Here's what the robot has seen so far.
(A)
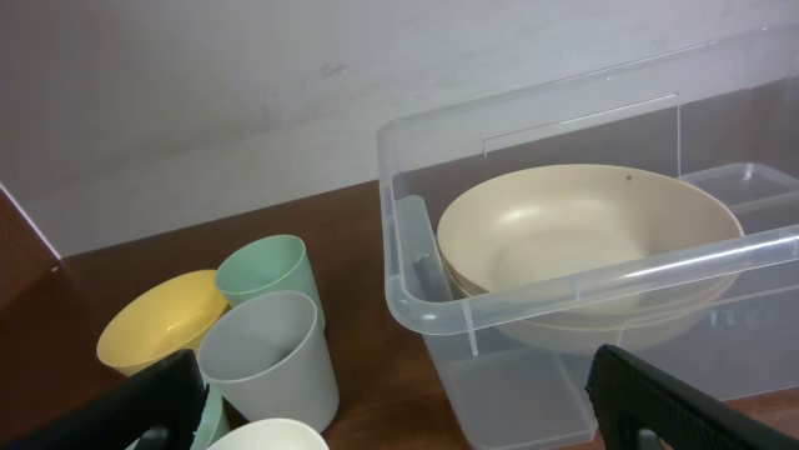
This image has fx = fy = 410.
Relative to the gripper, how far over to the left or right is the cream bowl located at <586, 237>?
right by 16.2 centimetres
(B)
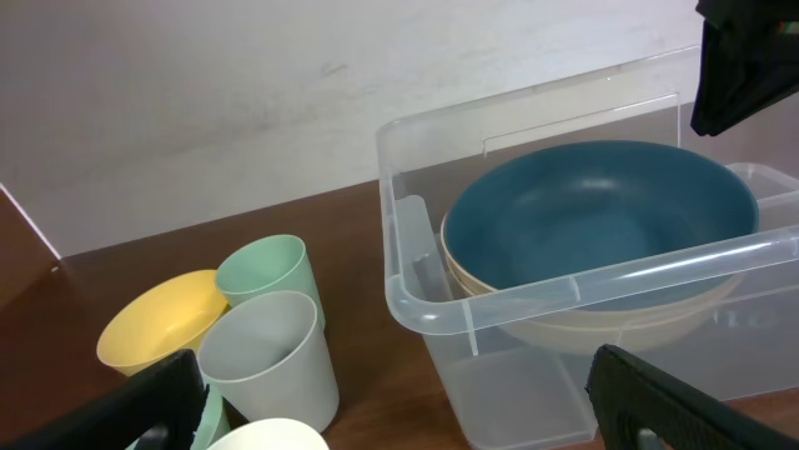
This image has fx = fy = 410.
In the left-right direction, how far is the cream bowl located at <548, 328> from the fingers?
right by 6.7 centimetres
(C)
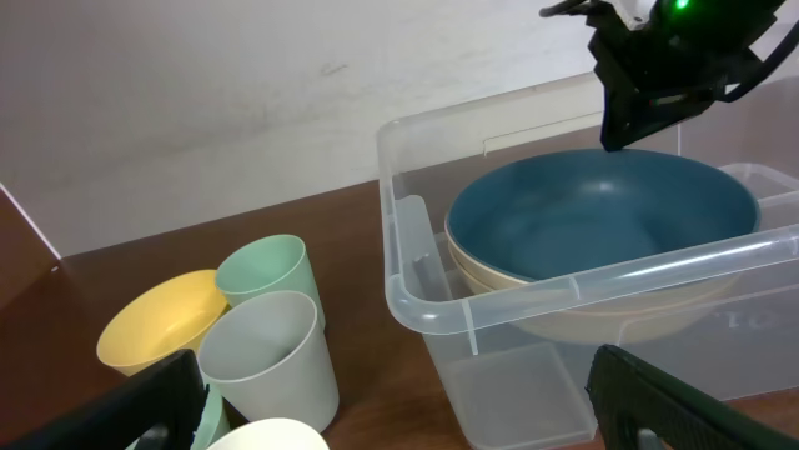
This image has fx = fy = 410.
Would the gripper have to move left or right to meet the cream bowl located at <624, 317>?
right
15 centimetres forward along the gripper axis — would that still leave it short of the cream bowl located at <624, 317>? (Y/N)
N
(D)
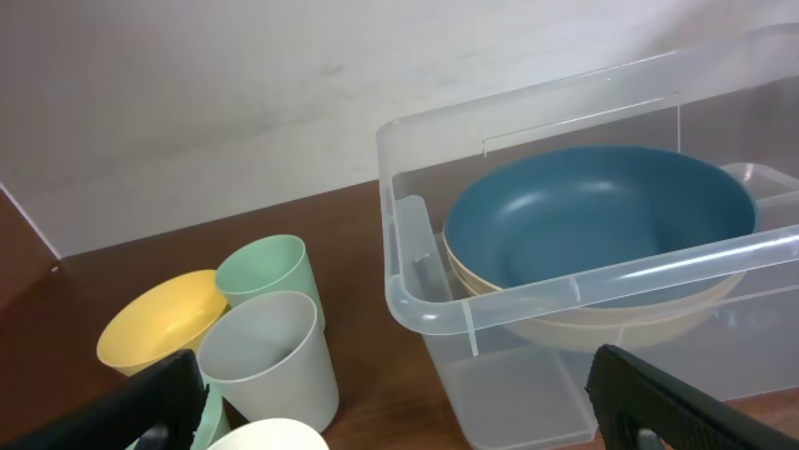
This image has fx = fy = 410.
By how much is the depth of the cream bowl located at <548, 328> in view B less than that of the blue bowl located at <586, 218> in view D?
17.8 centimetres
